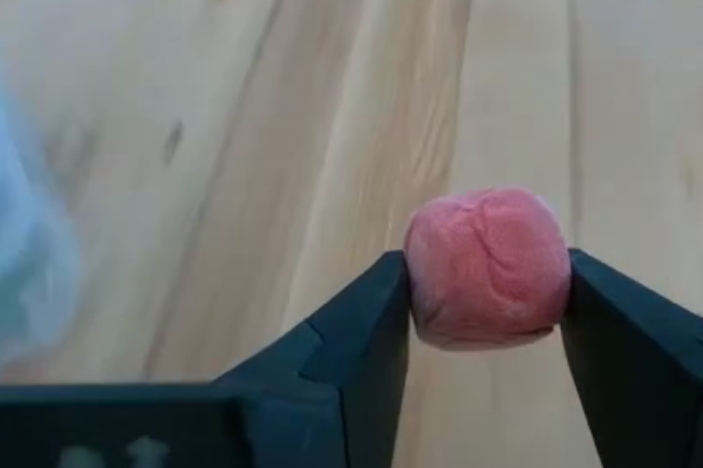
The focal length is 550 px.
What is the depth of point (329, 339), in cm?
6.9
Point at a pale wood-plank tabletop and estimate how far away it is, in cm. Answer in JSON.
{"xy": [241, 92], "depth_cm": 19.7}
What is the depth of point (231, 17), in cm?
21.4
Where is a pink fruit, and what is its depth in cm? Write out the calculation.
Pixel: (488, 268)
Edges: (477, 192), (500, 348)
Size in the image = sqrt((500 - 477)^2 + (348 - 192)^2) = 158 px
Real size ≈ 2.8 cm
Distance from the camera = focal length * real size / size in the image = 550 * 2.8 / 158 = 9.7 cm
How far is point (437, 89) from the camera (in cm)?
21.0
